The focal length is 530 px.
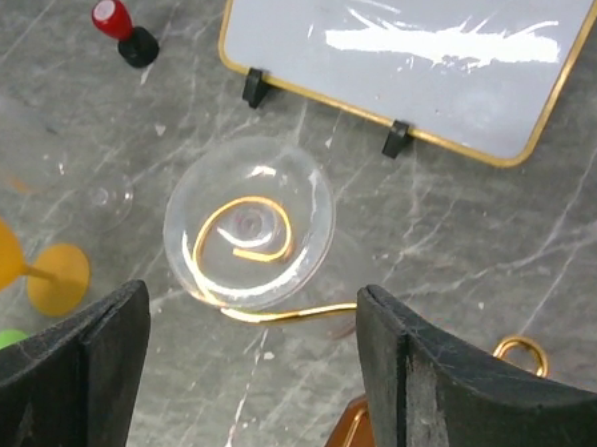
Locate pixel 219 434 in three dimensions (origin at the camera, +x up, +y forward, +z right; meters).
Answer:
(-0.178, 0.436, -0.067)

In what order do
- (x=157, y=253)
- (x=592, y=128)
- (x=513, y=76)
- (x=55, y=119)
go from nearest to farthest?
(x=513, y=76) < (x=592, y=128) < (x=157, y=253) < (x=55, y=119)

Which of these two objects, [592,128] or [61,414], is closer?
[61,414]

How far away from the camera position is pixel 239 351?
0.452 meters

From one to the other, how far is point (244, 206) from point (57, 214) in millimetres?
412

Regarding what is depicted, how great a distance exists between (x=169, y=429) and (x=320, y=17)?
380 millimetres

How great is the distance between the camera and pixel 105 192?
53.1 cm

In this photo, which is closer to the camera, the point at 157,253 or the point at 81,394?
the point at 81,394

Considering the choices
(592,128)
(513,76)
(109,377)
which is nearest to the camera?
(109,377)

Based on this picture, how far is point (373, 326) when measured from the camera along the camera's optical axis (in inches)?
4.97

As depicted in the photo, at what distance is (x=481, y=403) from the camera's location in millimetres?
69

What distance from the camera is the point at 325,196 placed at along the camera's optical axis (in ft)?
0.640

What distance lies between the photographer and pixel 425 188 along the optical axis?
45.4cm

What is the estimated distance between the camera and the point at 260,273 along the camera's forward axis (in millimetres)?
193

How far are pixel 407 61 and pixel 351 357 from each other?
9.67 inches

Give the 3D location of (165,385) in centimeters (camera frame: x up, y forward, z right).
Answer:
(-14.4, 45.9, -11.8)

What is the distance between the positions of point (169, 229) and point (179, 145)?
33.9 centimetres

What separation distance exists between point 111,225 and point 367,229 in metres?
0.257

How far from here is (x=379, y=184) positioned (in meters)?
0.465

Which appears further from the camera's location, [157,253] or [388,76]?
[157,253]

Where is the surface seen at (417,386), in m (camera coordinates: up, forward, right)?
(-0.030, 0.096, 0.022)

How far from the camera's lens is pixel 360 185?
0.469 metres

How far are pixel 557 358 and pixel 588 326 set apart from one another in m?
0.033
